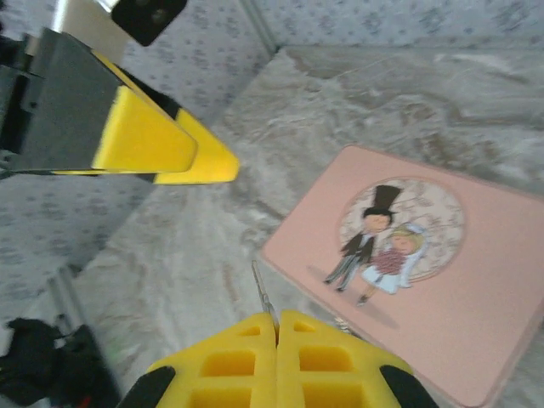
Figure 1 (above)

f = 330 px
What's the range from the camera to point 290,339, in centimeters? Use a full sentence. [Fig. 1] Point 290,339 is at a depth of 7.5 cm.
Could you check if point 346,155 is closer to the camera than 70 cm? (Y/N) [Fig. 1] Y.
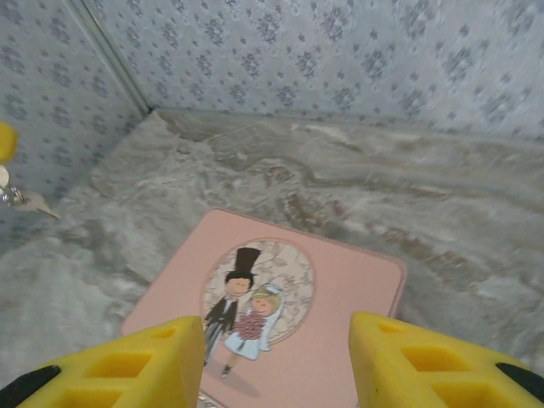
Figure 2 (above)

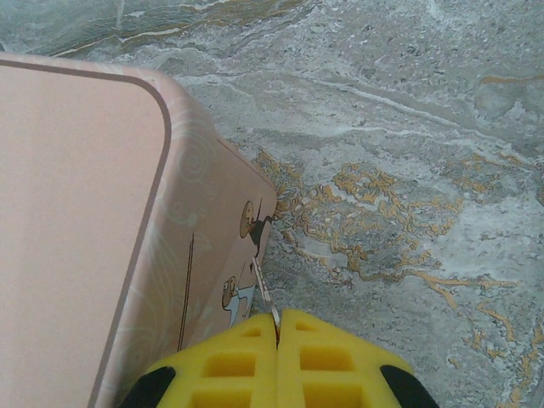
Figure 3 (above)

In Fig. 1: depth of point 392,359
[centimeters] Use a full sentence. The camera sees point 392,359 at a depth of 6.5 cm.
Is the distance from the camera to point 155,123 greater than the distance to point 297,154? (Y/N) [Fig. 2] Y.
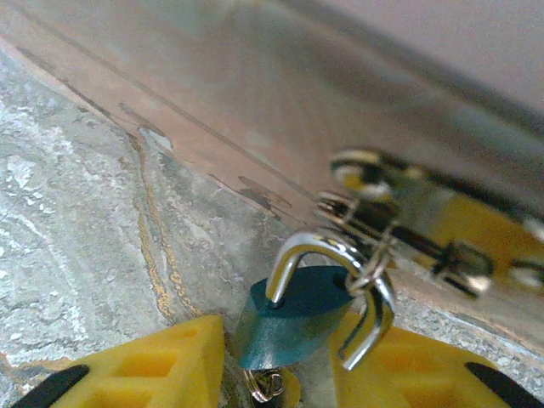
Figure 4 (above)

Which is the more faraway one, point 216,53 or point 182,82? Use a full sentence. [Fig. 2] Of the two, point 216,53 and point 182,82, the farther is point 182,82.
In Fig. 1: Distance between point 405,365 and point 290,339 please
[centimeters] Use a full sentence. Point 405,365 and point 290,339 sit about 2.4 cm from each other.
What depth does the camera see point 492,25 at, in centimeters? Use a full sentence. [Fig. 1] Along the camera's viewing axis, point 492,25 is 49.3 cm out.
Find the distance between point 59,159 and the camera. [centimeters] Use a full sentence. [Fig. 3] The distance between the camera and point 59,159 comes out to 6.8 cm.
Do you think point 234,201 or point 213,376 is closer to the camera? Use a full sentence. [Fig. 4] In the comparison between point 234,201 and point 213,376, the closer to the camera is point 213,376.
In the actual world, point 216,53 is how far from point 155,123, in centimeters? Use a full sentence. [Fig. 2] The 3D distance between point 216,53 and point 155,123 comes to 23.9 cm.
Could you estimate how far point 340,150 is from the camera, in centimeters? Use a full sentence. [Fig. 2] The camera is separated from point 340,150 by 55.1 cm.
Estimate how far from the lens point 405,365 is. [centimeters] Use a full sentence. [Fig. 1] Point 405,365 sits 6.4 cm from the camera.
